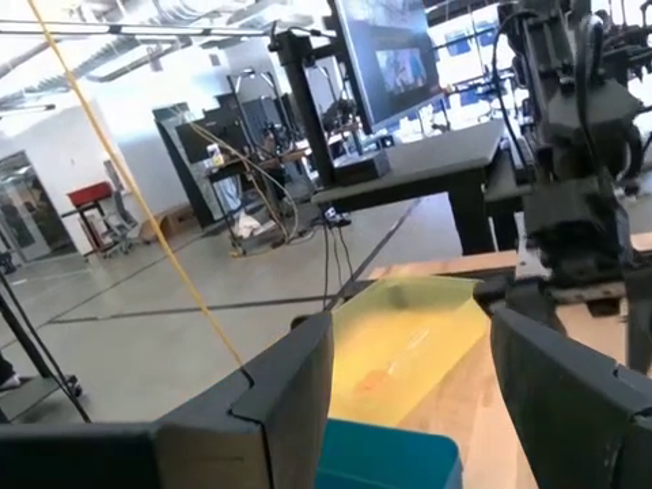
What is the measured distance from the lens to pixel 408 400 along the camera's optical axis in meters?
0.485

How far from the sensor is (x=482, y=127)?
51.09 inches

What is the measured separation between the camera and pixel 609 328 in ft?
1.626

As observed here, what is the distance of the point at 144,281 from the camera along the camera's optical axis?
5008 millimetres

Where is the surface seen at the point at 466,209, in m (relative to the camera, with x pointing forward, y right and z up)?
(0.975, 0.320, 0.079)

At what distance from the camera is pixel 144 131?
5.932m

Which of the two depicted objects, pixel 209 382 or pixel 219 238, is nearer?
pixel 209 382

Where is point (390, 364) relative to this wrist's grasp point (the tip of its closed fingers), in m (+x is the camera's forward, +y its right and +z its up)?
(0.472, 0.066, -0.140)

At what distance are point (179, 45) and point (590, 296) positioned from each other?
613.0cm

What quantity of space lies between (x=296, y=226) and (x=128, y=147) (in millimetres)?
2765

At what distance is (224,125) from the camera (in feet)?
15.651

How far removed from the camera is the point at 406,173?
3.356 feet

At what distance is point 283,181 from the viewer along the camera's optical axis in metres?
4.896

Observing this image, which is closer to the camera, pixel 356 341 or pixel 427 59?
pixel 356 341

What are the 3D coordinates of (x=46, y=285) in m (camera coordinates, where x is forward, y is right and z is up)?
(5.859, -3.498, -0.525)

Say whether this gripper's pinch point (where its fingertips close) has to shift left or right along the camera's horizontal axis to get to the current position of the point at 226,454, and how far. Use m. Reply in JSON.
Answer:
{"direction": "left", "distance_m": 0.031}

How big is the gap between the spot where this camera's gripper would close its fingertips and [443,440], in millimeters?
284

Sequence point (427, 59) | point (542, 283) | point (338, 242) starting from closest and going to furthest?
point (542, 283), point (427, 59), point (338, 242)

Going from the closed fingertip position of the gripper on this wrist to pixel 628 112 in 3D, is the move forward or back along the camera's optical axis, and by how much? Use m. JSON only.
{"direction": "forward", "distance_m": 0.183}

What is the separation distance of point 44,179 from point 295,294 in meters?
4.682

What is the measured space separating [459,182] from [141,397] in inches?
90.75

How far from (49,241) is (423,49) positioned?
6485 mm

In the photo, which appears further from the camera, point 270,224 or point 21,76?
point 21,76

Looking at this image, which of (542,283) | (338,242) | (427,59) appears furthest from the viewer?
(338,242)

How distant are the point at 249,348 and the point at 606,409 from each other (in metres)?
2.764

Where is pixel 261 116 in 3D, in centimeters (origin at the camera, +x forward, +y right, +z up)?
(509.5, -71.7, 145.5)

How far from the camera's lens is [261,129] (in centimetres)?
501.6
